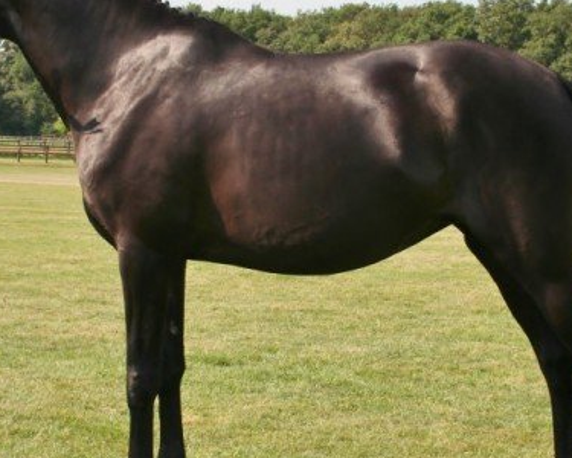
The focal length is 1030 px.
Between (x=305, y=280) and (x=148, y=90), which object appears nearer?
(x=148, y=90)

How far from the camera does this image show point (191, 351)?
919cm

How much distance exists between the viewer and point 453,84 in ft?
15.2

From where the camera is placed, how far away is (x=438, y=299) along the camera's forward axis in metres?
12.5

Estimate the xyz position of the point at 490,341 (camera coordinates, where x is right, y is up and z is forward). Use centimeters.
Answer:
(196, -108, 983)

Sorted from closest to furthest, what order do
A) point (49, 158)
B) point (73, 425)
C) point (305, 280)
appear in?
point (73, 425) → point (305, 280) → point (49, 158)

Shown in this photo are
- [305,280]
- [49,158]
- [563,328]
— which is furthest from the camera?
[49,158]

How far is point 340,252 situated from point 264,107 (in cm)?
76

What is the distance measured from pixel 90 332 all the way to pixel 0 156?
62.2 metres

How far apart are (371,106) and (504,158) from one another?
0.64 m

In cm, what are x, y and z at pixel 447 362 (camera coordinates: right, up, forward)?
(139, -115, 883)

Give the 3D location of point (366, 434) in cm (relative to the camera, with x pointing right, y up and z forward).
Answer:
(52, -131, 656)

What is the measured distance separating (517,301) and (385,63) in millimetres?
1397

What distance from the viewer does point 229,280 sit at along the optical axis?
1417 centimetres

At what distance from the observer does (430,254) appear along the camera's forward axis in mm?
18382

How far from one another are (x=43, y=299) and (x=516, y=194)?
8510 mm

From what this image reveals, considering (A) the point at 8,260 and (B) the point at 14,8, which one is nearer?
(B) the point at 14,8

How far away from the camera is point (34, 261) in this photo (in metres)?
15.8

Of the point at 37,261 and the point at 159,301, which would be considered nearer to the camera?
the point at 159,301

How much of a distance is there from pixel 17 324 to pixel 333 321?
322 cm

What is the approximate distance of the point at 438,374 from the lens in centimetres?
834

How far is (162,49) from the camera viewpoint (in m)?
5.00

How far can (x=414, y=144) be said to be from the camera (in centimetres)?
462
